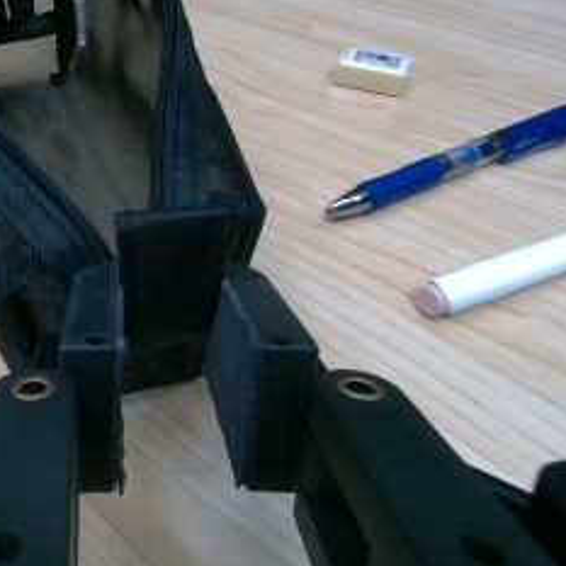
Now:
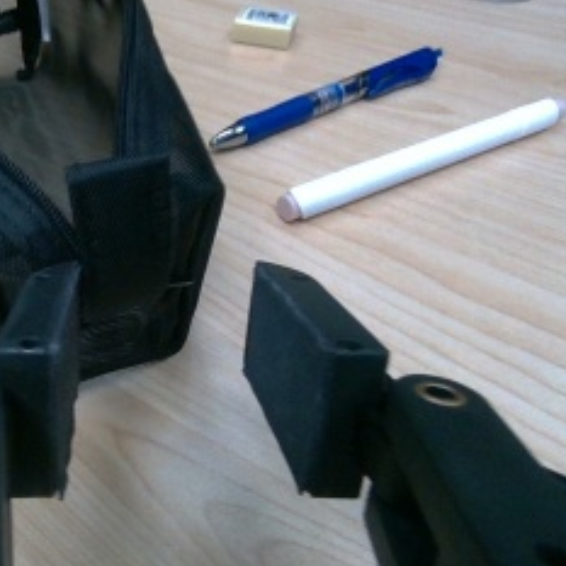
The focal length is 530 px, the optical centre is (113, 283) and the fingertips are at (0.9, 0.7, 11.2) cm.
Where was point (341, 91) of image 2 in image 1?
[475, 153]
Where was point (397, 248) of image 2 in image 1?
[564, 360]
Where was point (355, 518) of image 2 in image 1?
out of view
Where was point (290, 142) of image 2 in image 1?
[415, 211]
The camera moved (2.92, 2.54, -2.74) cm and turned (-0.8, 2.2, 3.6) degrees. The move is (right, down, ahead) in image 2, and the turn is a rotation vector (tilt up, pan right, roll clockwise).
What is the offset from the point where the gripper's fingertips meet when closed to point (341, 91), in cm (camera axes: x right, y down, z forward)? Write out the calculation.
In image 1: (475, 153)
Lens distortion: small
Without the rotation = (475, 153) rotated by (0.8, -2.2, -3.6) degrees = (438, 127)
Parallax in x = 438 - 341 = 97 px
Pixels from centre = 438 - 113 = 325 px
Depth = (focal length · move right - pixels from centre · move ahead) / parallax = (530 · 2.92 - 325 · (-2.74)) / 97 = (1547.6 - (-890.5)) / 97 = 2438.1 / 97 = 25.1 cm
Right of the camera = (x - centre x) · depth / focal length = (341 - 113) · 25.1 / 530 = 10.8 cm
Down from the camera = (y - centre y) · depth / focal length = (91 - 283) · 25.1 / 530 = -9.1 cm
From the fingertips = (right, down, depth) - fingertips = (10.8, -9.1, 25.1) - (0.9, 0.7, 11.2) = (9.9, -9.8, 13.9) cm
Is that point where the fingertips would close? no
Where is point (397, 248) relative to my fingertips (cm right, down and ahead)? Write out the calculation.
In image 1: (564, 360)
Lens distortion: small
Without the rotation = (564, 360) rotated by (0.8, -2.2, -3.6) degrees = (533, 323)
Parallax in x = 533 - 397 = 136 px
Pixels from centre = 533 - 113 = 420 px
Depth = (focal length · move right - pixels from centre · move ahead) / parallax = (530 · 2.92 - 420 · (-2.74)) / 136 = (1547.6 - (-1150.8)) / 136 = 2698.4 / 136 = 19.8 cm
Right of the camera = (x - centre x) · depth / focal length = (397 - 113) · 19.8 / 530 = 10.6 cm
Down from the camera = (y - centre y) · depth / focal length = (248 - 283) · 19.8 / 530 = -1.3 cm
From the fingertips = (right, down, depth) - fingertips = (10.6, -1.3, 19.8) - (0.9, 0.7, 11.2) = (9.7, -2.0, 8.6) cm
Is that point where the fingertips would close? no
